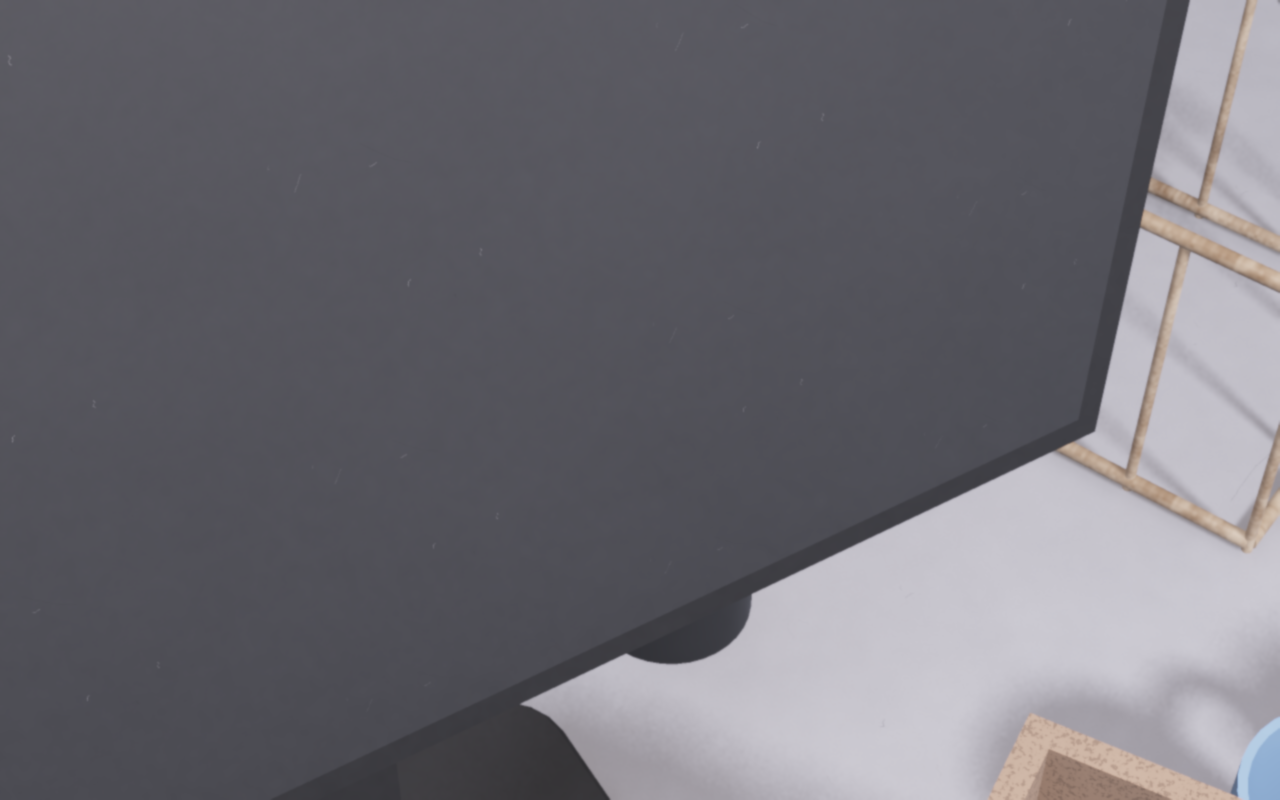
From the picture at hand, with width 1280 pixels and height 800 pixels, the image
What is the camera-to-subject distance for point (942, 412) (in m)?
0.674

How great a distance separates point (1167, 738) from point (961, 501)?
12.5 centimetres

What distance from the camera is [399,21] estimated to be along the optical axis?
0.469m

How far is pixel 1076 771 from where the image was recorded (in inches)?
23.93

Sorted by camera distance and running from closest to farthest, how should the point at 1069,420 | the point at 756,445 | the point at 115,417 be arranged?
1. the point at 115,417
2. the point at 756,445
3. the point at 1069,420

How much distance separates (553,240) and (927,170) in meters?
0.112

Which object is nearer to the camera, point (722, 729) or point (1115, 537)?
point (722, 729)

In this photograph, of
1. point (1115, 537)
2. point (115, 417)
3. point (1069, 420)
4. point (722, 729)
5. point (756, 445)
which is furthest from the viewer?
point (1115, 537)

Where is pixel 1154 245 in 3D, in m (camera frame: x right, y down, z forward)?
(0.218, -0.065, 0.987)

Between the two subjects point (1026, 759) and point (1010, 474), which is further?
point (1010, 474)

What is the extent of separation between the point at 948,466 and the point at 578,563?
13.1cm

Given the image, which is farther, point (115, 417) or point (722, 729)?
point (722, 729)

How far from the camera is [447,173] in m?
0.505

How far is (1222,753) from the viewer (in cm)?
81.2

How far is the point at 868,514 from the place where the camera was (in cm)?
69.0

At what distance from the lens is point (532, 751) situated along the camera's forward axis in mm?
797

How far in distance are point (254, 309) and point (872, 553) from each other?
416mm

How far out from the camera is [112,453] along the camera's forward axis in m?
0.507

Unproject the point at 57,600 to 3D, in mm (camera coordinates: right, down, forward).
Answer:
(-132, 45, 528)

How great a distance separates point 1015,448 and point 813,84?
19.8cm

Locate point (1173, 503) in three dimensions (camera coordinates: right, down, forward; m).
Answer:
(0.201, 0.039, 0.881)

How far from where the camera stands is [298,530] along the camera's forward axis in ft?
1.827
